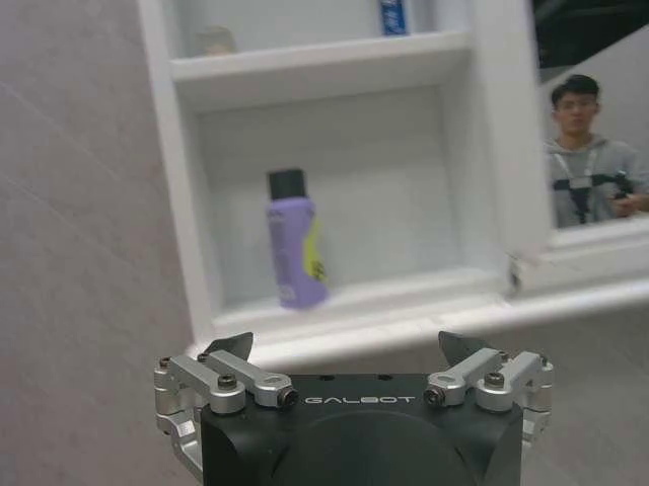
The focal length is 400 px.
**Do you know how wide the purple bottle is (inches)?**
1.7

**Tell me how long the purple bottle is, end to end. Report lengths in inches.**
5.0

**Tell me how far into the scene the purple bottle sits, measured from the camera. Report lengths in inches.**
14.2

